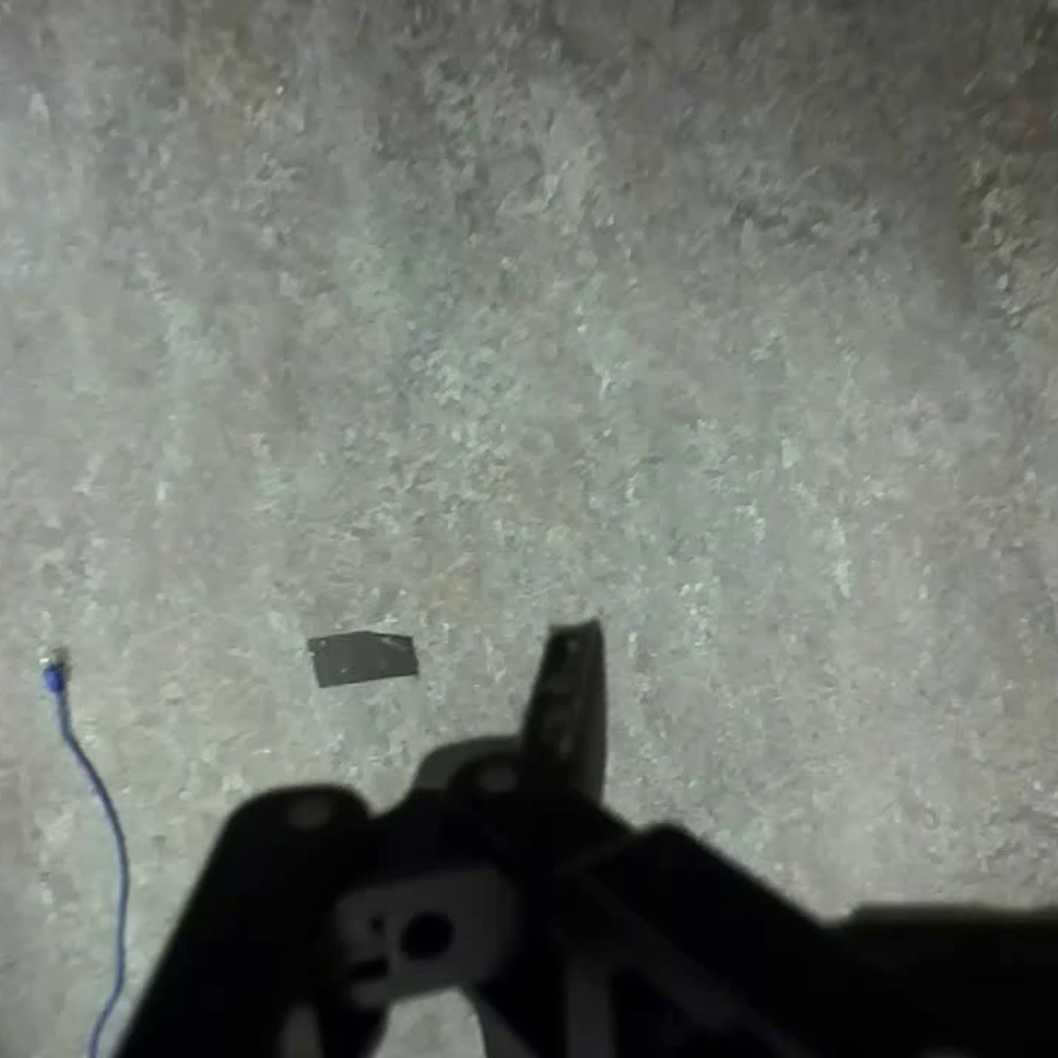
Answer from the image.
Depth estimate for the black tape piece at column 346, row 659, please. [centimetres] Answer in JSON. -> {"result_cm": 100.8}
